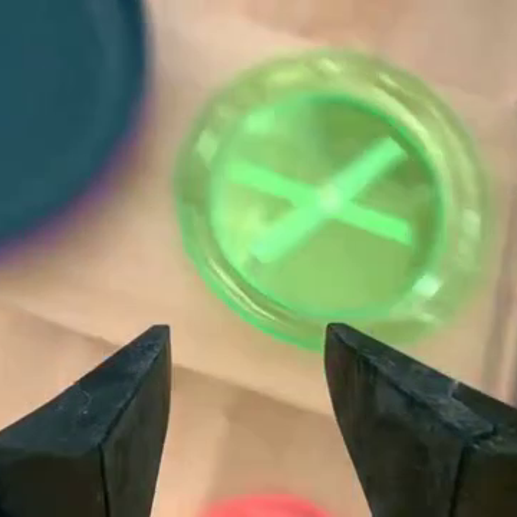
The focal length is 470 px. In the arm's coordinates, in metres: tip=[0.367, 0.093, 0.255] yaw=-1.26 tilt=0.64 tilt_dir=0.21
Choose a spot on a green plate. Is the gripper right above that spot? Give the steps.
Green plate: pixel (328, 201)
Where the gripper would land: (215, 371)
Error right in the picture ~ 0.059 m
Error up in the picture ~ 0.085 m
Picture right, in the arm's axes = (cos(yaw), sin(yaw)) = (cos(-1.26), sin(-1.26)) = (0.306, -0.952)
Picture up, in the arm's axes = (-sin(yaw), cos(yaw)) = (0.952, 0.306)
Move = error right * picture right + error up * picture up = 0.059 * (0.306, -0.952) + 0.085 * (0.952, 0.306) = (0.099, -0.030) m
Target = tip + move = (0.367, 0.093) + (0.099, -0.030) = (0.466, 0.063) m
Distance to move = sqrt(0.099**2 + (-0.030)**2) = 0.103 m
Lined up (within 0.02 m)? 0.103 >= 0.02, so no
